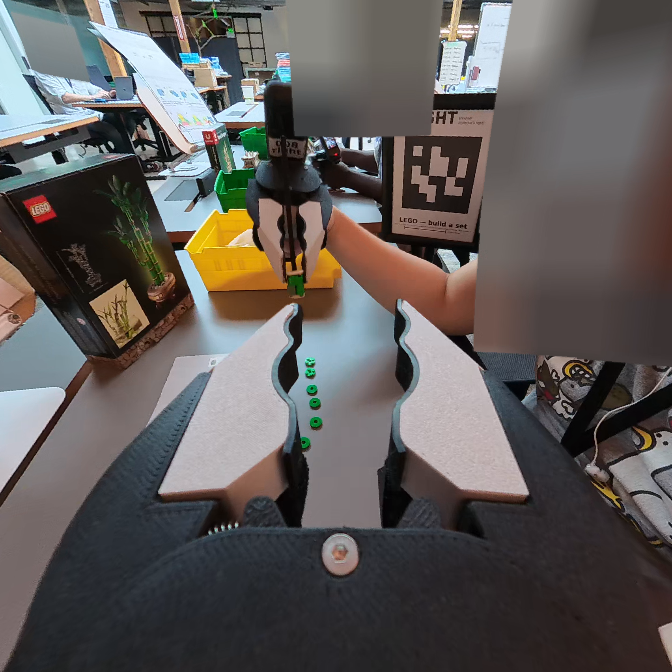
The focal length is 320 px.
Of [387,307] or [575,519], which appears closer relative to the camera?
[575,519]

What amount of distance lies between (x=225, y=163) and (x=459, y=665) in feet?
4.733

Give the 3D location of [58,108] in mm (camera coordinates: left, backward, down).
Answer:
(2999, -3562, -2468)

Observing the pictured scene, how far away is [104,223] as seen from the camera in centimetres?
44.5

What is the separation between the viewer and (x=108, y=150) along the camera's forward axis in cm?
422.4

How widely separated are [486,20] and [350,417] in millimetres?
4052

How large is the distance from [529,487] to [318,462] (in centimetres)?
34.7

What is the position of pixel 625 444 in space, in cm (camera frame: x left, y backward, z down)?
(-29.3, -31.0, 11.0)

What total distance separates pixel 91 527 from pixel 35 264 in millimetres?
477

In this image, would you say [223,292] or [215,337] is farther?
[223,292]

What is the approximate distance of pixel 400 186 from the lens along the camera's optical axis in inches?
28.22

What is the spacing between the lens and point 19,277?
1.367 feet

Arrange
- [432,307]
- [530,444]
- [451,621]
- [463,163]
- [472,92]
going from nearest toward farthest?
[451,621] → [530,444] → [432,307] → [472,92] → [463,163]

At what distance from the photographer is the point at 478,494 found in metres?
0.061

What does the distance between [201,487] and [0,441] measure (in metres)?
0.532

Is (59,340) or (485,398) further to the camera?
(59,340)

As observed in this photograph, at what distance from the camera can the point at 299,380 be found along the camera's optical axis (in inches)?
18.99

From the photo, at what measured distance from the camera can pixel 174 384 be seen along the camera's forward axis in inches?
19.03

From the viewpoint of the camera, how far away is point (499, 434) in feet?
0.238

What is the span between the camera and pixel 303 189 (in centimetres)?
35.5

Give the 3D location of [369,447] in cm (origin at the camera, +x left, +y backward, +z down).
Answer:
(-4.2, -39.4, 13.8)

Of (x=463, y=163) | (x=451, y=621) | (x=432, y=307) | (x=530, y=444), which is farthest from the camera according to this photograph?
(x=463, y=163)

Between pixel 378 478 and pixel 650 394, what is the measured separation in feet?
0.909
